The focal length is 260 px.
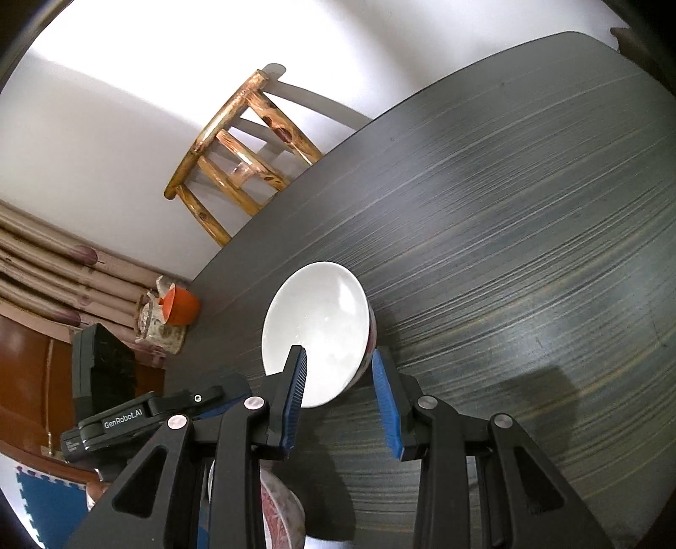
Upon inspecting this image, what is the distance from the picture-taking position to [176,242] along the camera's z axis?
2.500 feet

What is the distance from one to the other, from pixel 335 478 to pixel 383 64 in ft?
2.030

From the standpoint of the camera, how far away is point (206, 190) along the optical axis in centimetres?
60.0

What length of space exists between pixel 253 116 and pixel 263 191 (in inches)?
7.31

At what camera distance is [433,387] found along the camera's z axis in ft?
0.536

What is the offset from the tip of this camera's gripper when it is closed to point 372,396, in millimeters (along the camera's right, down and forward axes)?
(27, 51, 62)

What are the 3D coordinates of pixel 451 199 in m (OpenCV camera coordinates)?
(0.098, -0.074, 0.199)

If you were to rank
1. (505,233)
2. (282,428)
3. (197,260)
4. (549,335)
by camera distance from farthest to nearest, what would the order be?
(197,260) → (505,233) → (549,335) → (282,428)

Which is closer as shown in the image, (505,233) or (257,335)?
(505,233)

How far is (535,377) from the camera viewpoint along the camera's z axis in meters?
0.119

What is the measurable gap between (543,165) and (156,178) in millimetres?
771

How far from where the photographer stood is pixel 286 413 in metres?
0.074

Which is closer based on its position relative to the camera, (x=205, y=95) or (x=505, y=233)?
(x=505, y=233)

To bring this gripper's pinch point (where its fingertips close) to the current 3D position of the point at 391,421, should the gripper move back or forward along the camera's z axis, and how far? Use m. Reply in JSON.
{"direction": "back", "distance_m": 0.054}

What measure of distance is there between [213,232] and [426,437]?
0.642 meters

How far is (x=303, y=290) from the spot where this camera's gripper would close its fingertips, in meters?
0.089

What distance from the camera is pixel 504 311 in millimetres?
147

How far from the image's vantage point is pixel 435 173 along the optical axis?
218mm

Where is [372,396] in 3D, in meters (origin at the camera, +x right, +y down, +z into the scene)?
(0.028, 0.088, 0.192)

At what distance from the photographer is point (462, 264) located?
0.178 m

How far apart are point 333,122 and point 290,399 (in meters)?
0.552

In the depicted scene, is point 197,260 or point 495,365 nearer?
point 495,365

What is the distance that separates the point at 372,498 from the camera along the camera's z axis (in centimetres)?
15.5

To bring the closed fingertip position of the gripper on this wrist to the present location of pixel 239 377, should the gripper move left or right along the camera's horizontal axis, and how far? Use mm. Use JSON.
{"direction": "left", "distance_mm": 77}

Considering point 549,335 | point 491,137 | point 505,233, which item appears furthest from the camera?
point 491,137

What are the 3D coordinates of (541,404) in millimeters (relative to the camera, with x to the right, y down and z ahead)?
(126, 73, 110)

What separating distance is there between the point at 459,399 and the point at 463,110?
0.284m
